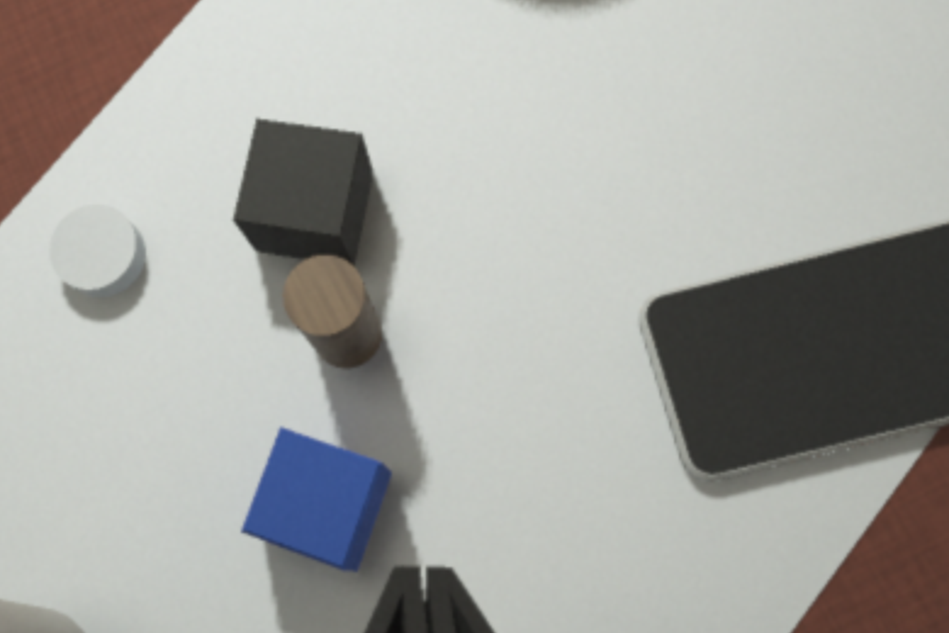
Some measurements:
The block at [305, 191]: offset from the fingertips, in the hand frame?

3.2 centimetres left, 3.6 centimetres up and 21.9 centimetres forward

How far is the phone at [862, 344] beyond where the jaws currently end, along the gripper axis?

20.4 centimetres

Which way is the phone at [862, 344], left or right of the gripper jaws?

Right

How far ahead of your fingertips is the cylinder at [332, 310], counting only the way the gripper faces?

17.9 centimetres

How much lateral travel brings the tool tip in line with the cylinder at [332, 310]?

2.1 centimetres left

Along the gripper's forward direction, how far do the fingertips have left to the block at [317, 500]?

17.1 centimetres

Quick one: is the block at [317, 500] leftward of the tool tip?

Yes

